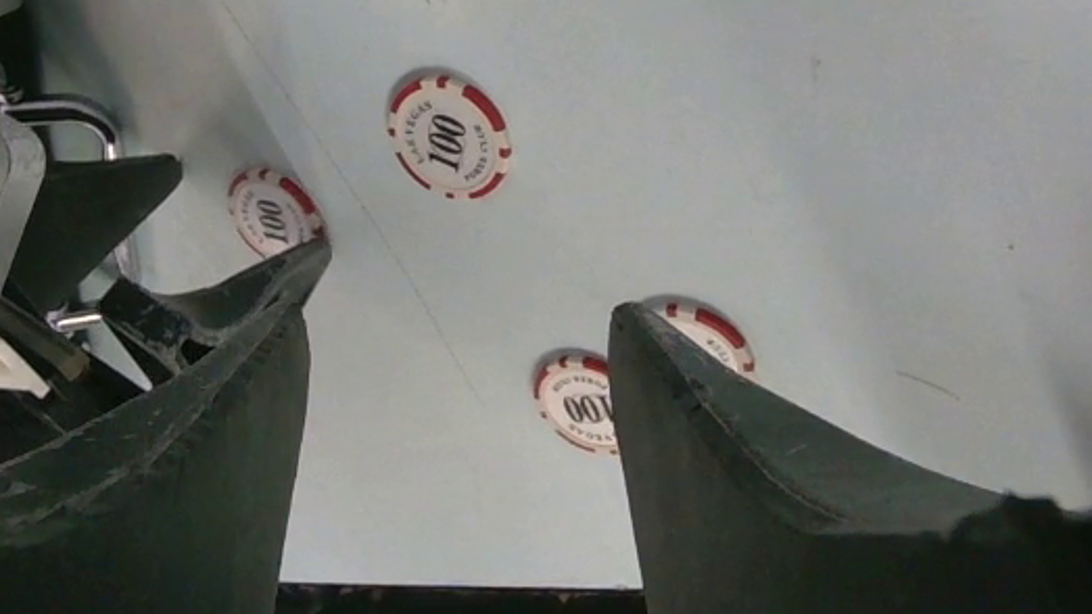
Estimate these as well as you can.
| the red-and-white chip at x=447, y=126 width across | 0.041 m |
